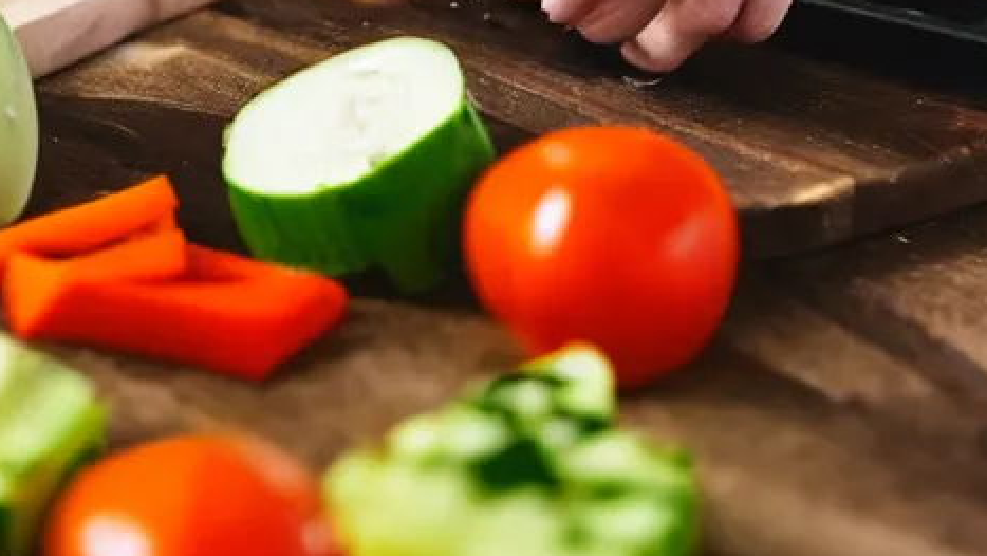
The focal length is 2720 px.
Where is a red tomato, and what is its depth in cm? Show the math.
Position in the image: (605, 248)
Opposite edges: (468, 204), (732, 288)
Apparent size = sqrt((732 - 468)**2 + (288 - 204)**2) = 277 px
Actual size ~ 6.2 cm
Depth = focal length * actual size / apparent size = 2720 * 6.2 / 277 = 60.9 cm
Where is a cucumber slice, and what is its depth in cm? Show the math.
Position in the image: (360, 163)
Opposite edges: (235, 218), (478, 115)
Apparent size = sqrt((478 - 235)**2 + (218 - 115)**2) = 264 px
Actual size ~ 6.3 cm
Depth = focal length * actual size / apparent size = 2720 * 6.3 / 264 = 64.9 cm
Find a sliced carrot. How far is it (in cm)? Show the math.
Position in the image: (184, 318)
Opposite edges: (7, 313), (337, 322)
Apparent size = sqrt((337 - 7)**2 + (322 - 313)**2) = 330 px
Actual size ~ 7.5 cm
Depth = focal length * actual size / apparent size = 2720 * 7.5 / 330 = 61.8 cm
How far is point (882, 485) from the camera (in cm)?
57.8
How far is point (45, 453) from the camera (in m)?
0.543
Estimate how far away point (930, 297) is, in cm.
65.4
